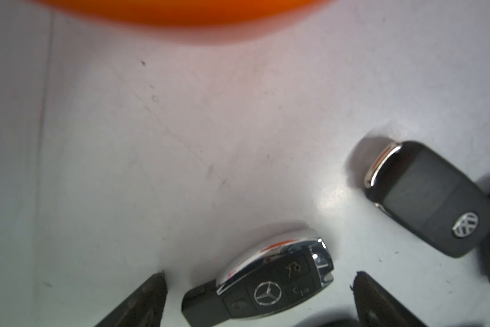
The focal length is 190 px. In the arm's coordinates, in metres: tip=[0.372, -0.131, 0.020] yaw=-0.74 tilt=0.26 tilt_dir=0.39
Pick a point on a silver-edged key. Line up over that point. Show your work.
Silver-edged key: pixel (265, 284)
Going straight down, the gripper lands at: (254, 279)
Offset right in the image ≈ 0.005 m
Offset up in the image ≈ 0.003 m
Image right, in the arm's axes = (cos(yaw), sin(yaw)) = (cos(-0.74), sin(-0.74)) = (0.738, -0.674)
Image up, in the arm's axes = (-sin(yaw), cos(yaw)) = (0.674, 0.738)
Move = offset right × image right + offset up × image up = 0.005 × (0.738, -0.674) + 0.003 × (0.674, 0.738) = (0.006, -0.001) m
Target = tip + move = (0.372, -0.131) + (0.006, -0.001) = (0.378, -0.132) m
Distance to move = √(0.006² + (-0.001)²) = 0.006 m
Already lined up (within 0.02 m)? 0.006 < 0.02, so yes
